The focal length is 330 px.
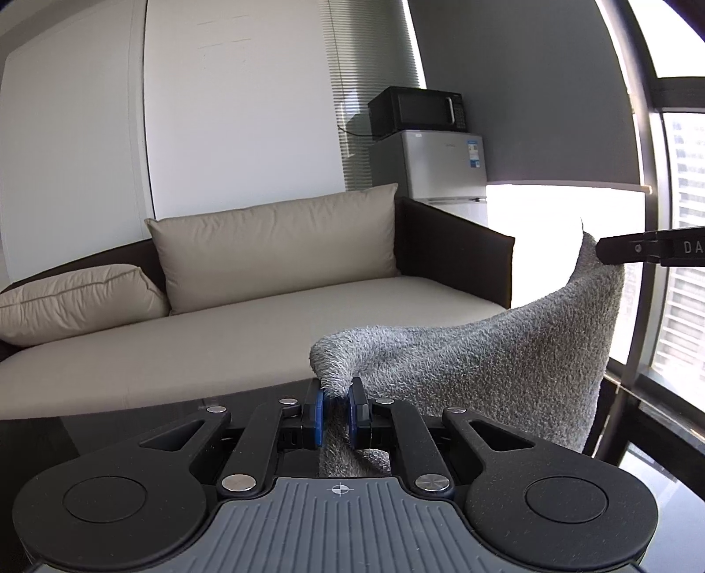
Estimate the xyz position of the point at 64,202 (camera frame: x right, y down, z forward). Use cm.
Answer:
(-135.8, -53.5, 114.0)

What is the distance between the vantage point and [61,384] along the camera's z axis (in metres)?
0.633

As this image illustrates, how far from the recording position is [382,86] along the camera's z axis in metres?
1.778

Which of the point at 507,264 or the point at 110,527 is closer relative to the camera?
the point at 110,527

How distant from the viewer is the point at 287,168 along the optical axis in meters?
1.394

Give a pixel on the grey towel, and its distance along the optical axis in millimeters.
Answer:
(484, 366), 172 millimeters

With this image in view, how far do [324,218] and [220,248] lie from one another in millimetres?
390

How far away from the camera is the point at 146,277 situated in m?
1.070

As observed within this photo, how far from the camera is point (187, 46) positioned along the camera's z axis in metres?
1.093

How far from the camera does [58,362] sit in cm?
77.3

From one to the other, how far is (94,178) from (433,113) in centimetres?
172.0

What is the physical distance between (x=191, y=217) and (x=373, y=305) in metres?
0.759

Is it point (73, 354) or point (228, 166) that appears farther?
point (228, 166)

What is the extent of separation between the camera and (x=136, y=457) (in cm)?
6.3

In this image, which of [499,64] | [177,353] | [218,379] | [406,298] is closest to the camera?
[218,379]

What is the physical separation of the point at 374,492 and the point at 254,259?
1.154m

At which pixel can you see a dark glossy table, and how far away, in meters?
(131, 423), 0.445 meters

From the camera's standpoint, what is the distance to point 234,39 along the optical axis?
113.4 centimetres

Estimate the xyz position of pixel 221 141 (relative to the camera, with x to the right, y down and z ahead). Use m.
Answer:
(-0.539, -0.768, 1.295)
